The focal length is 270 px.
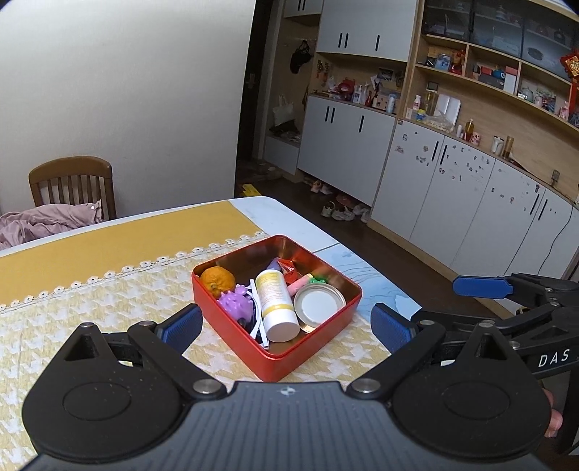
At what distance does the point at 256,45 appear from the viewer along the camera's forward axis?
2.492 metres

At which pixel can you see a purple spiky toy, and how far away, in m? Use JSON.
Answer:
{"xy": [237, 303], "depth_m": 0.335}

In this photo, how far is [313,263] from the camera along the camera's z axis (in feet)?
1.457

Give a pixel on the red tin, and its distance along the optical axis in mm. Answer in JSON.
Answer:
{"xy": [308, 347], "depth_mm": 318}

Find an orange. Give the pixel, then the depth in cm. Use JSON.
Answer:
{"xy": [216, 280], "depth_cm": 36.4}

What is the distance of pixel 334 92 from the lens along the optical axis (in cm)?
240.8

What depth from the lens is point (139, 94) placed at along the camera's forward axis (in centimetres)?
92.4

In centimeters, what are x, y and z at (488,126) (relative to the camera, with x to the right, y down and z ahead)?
(150.5, -85.9, 147.5)

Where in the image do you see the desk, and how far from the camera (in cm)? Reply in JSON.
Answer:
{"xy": [108, 246], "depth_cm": 45.9}

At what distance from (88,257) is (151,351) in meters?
0.491

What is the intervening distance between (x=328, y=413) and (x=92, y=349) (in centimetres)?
8.3

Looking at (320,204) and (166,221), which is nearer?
(166,221)

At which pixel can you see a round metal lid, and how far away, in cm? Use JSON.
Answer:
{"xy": [318, 302], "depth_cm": 38.6}

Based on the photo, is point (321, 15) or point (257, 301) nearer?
point (257, 301)

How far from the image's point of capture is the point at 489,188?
1.414 m

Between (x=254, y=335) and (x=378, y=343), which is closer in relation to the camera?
(x=254, y=335)

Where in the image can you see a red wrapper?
[287,270]

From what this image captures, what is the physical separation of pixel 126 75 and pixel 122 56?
95 millimetres

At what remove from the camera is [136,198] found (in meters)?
1.169

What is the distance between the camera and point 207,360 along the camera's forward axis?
317 mm

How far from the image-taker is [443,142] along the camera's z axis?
5.189 feet

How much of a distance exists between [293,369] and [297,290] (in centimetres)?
13.1

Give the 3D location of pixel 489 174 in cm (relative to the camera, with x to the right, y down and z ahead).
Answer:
(134.4, -44.7, 138.7)
